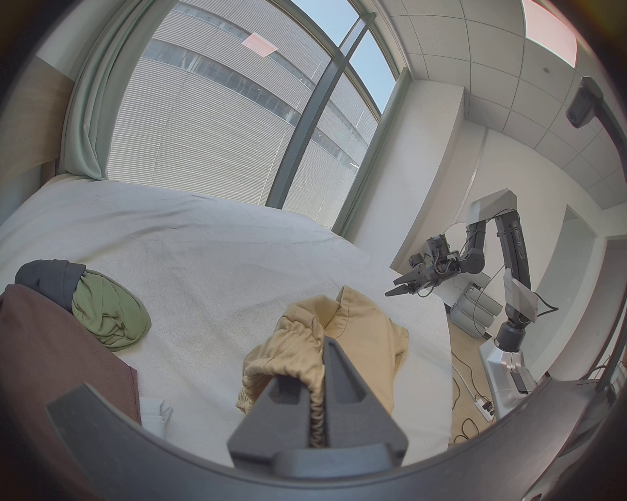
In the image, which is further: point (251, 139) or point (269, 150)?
point (269, 150)

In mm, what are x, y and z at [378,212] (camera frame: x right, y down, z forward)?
(813, -482, 2006)

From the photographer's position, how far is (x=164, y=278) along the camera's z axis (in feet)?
0.86

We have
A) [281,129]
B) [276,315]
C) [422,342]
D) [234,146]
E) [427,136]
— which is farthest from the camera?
[427,136]

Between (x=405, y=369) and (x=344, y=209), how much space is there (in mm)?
1940

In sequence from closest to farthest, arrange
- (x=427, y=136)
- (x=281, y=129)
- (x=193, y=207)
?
(x=193, y=207)
(x=281, y=129)
(x=427, y=136)

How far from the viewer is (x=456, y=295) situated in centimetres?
198.8

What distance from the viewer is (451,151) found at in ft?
5.75

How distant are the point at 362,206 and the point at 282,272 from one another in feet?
6.16

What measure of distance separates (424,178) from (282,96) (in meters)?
1.72

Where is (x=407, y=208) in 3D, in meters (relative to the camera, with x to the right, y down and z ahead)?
(1.122, -0.504, 1.818)

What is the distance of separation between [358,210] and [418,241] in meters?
1.05

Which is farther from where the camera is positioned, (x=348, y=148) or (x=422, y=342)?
(x=348, y=148)

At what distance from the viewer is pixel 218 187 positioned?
1.12 meters

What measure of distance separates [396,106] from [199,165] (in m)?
2.42

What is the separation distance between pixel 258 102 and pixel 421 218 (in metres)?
2.23

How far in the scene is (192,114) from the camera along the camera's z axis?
0.72 m

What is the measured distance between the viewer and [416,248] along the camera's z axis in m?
2.29

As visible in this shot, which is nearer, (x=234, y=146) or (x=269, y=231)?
(x=269, y=231)

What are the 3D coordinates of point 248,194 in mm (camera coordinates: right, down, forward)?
(-553, -477, 1353)

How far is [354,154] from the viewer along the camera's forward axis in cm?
185.7

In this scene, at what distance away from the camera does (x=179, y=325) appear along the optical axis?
0.674ft

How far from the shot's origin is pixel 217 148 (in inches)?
38.04
